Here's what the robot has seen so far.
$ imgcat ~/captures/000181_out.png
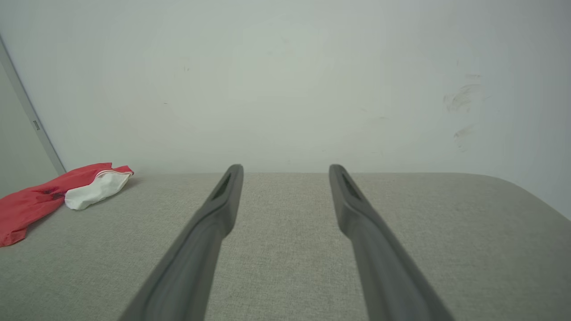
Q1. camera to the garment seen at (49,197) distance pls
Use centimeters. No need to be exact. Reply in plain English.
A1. 45 cm or so.

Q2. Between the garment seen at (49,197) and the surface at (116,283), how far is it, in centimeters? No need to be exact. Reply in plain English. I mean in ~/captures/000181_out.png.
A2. 38 cm or so.

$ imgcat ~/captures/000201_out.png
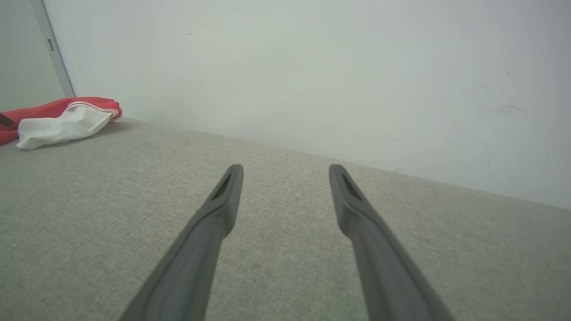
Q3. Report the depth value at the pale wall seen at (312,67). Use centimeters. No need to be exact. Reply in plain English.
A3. The pale wall seen at (312,67) sits about 44 cm away.

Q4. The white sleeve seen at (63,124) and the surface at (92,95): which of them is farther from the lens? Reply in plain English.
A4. I'd go with the surface at (92,95).

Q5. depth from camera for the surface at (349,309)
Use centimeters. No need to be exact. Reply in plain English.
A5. The surface at (349,309) sits about 12 cm away.

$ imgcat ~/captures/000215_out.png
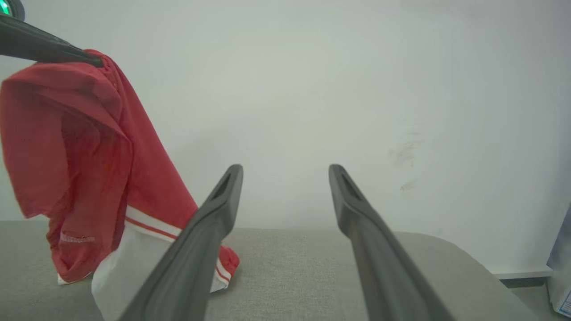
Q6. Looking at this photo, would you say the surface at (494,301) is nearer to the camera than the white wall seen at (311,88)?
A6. Yes

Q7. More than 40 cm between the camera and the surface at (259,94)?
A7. Yes

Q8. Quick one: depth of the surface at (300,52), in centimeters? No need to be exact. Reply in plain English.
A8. Somewhere near 51 cm.

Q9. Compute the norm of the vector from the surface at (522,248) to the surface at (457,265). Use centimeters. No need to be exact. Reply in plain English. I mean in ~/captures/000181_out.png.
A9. Around 10 cm.

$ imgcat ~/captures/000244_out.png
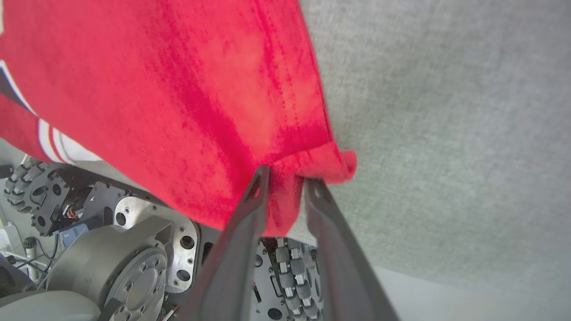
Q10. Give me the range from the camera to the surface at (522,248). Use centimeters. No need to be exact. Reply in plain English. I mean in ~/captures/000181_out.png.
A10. Roughly 25 cm.

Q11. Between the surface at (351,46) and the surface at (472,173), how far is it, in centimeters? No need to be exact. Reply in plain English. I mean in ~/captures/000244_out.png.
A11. Straight line: 8 cm.

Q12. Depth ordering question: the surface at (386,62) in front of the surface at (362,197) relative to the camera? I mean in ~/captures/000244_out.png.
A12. Yes

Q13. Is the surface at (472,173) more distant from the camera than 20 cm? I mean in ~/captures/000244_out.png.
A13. No

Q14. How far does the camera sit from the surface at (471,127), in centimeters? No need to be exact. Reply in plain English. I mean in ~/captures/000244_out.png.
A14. Roughly 9 cm from the viewpoint.

